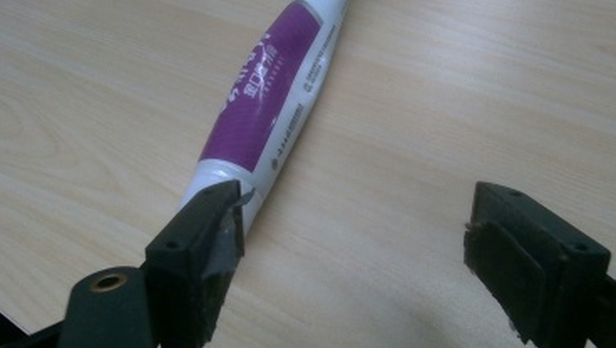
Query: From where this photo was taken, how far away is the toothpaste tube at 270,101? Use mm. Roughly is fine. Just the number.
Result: 158
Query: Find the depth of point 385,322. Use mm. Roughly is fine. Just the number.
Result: 128
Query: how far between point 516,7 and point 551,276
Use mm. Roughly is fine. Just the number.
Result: 214
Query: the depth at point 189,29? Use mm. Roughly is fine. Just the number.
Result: 239
